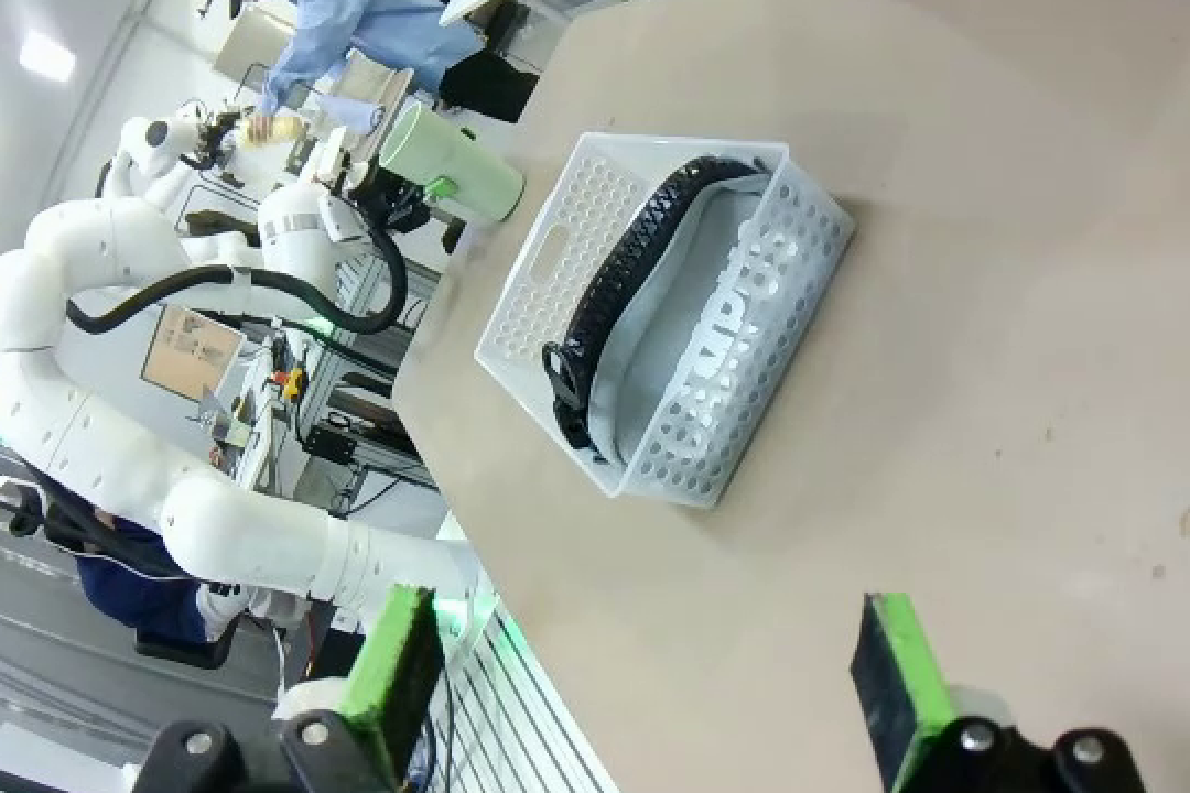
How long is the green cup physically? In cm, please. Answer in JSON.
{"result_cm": 17.4}

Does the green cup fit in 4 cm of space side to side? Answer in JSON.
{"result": false}

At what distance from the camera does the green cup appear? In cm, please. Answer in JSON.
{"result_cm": 88.3}

